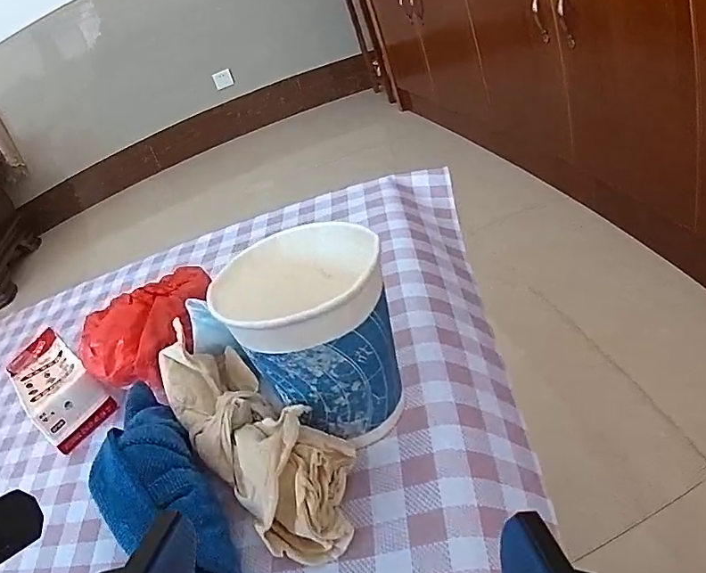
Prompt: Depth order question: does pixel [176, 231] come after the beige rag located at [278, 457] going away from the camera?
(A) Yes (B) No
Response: (A) Yes

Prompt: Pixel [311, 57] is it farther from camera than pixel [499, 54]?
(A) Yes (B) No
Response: (A) Yes

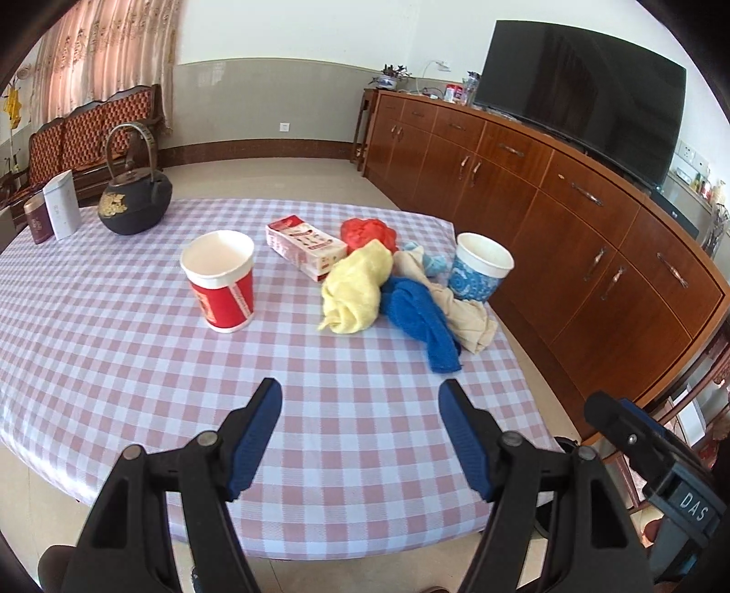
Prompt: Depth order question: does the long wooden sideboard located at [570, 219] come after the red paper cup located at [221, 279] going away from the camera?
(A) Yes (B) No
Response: (A) Yes

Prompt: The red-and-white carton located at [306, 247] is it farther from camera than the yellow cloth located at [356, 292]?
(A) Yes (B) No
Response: (A) Yes

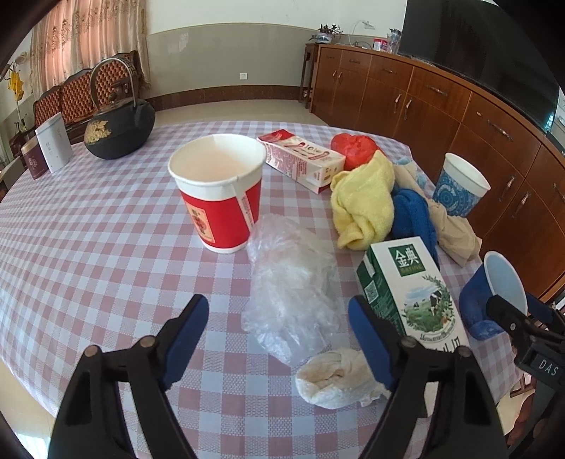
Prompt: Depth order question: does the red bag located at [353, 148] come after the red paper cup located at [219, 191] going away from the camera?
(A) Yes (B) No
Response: (A) Yes

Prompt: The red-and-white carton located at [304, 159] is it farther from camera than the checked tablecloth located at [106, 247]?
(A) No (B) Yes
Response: (B) Yes

